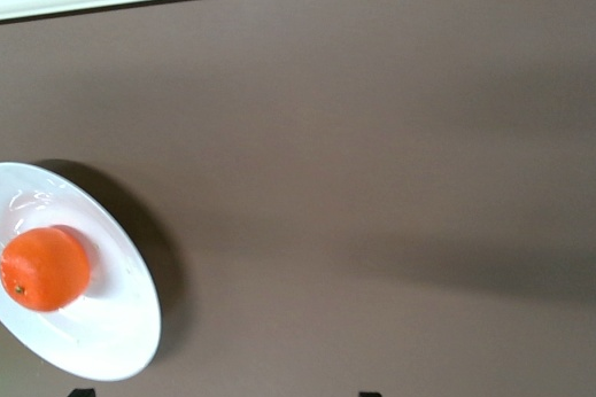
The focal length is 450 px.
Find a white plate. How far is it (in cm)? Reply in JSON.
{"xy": [102, 336], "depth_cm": 43.8}
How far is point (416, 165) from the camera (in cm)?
26.9
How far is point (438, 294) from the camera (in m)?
0.302
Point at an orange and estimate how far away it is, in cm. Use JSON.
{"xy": [44, 262], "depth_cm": 36.4}
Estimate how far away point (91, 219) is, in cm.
36.9
